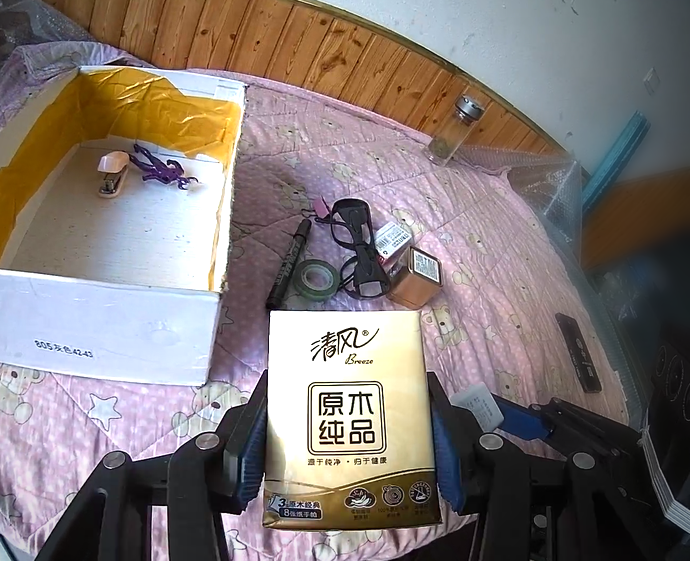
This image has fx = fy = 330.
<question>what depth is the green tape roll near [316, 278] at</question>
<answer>347 mm.</answer>
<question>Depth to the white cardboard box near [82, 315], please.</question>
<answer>132 mm.</answer>
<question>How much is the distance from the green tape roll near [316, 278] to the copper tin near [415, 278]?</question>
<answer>107 mm.</answer>
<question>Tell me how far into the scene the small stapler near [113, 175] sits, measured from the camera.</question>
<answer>283 mm.</answer>
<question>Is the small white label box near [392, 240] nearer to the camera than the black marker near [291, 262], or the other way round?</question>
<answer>The black marker.</answer>
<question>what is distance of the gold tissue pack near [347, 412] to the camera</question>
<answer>92 mm.</answer>
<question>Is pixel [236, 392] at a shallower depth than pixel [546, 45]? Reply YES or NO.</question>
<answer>YES.</answer>
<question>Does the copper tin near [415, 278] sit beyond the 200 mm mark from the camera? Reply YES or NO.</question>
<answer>YES.</answer>
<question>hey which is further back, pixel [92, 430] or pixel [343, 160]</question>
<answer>Pixel [343, 160].</answer>
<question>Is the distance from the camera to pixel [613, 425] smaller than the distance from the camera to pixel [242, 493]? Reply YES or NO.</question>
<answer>NO.</answer>
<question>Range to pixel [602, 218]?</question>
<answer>1168 mm.</answer>
